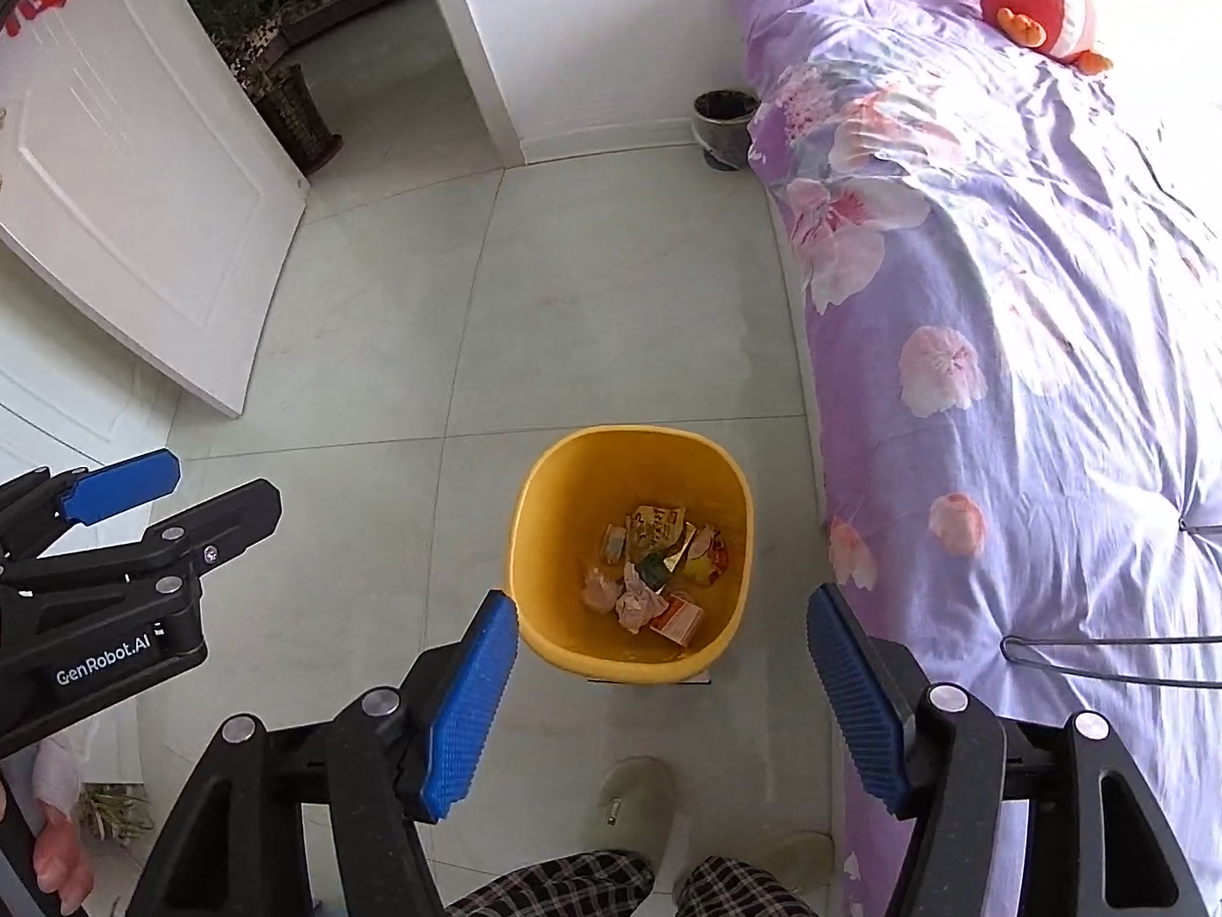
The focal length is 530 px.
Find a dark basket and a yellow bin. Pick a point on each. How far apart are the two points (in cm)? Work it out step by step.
Dark basket: pixel (287, 109), depth ≈ 115.0 cm
Yellow bin: pixel (598, 474), depth ≈ 56.2 cm
Difference across the image ≈ 172.8 cm
Depth difference = 115.0 - 56.2 = 58.8 cm
Straight-line distance = √(difference across the image² + depth difference²) = √(172.8² + 58.8²) = 182.5 cm
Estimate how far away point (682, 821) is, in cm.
67.2
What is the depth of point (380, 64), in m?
1.742
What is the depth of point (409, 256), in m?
1.140
